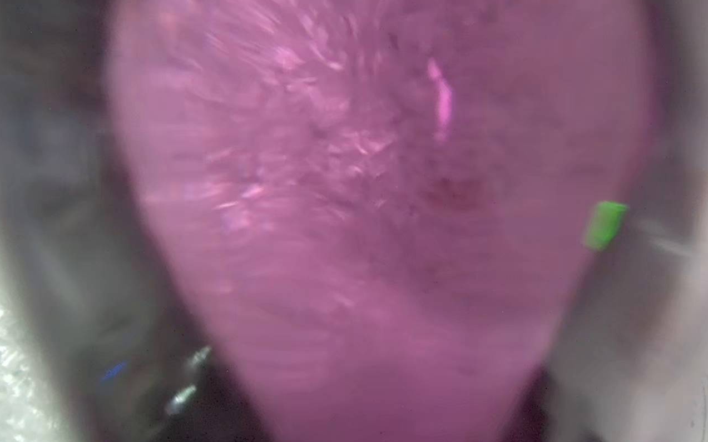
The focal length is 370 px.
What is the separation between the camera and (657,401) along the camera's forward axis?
207mm

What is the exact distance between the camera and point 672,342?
19.3cm

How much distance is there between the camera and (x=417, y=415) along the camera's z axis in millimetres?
111

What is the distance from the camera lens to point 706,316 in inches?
7.45

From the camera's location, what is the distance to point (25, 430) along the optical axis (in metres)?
0.170

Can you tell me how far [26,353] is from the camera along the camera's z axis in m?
0.156
